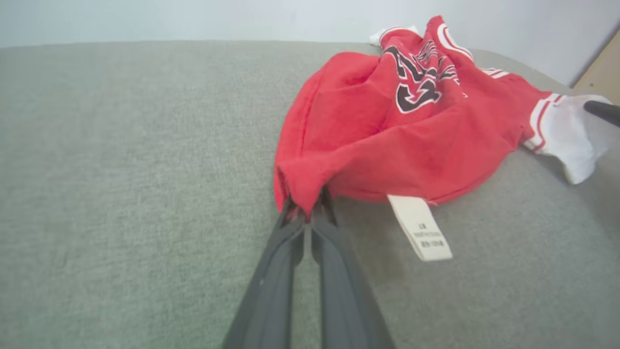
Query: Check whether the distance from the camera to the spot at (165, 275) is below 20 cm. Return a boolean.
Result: true
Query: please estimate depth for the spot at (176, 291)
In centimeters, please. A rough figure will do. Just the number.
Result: 11
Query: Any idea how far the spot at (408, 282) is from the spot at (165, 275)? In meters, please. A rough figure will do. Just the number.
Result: 0.13
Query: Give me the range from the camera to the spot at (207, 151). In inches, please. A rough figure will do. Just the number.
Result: 7
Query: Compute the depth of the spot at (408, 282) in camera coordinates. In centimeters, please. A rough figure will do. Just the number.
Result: 13
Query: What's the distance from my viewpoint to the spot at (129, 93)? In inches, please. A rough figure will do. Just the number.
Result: 8
